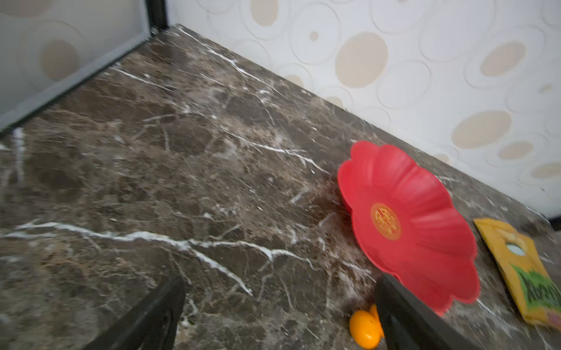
> Which way should I jog the tool to line it up with the red flower-shaped fruit bowl at (413, 235), left or right?
Right, judging by the image.
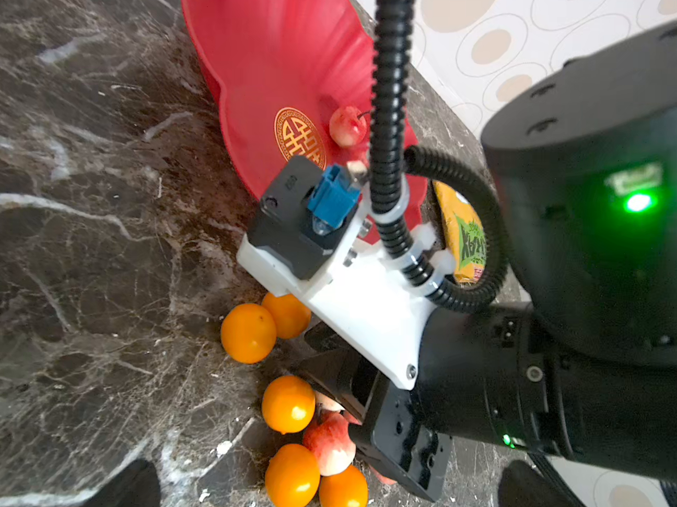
> Which way should I jog the tool to line it up with the red fruit bowl at (285, 47), left or right?
Left, judging by the image.
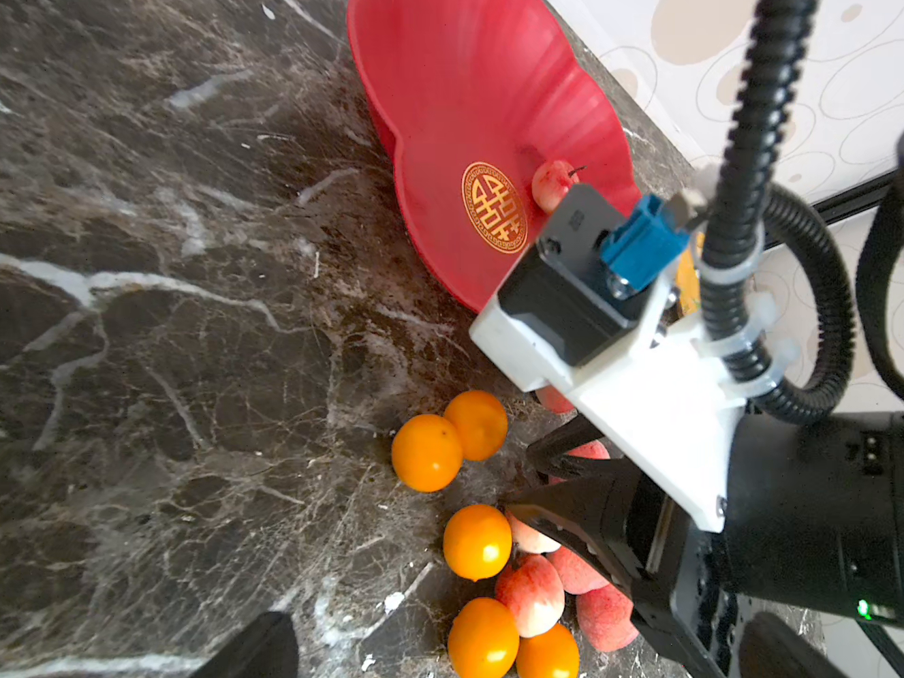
> Which way should I jog the tool to line it up with the red flower-shaped fruit bowl at (484, 98), left or right?
Left, judging by the image.
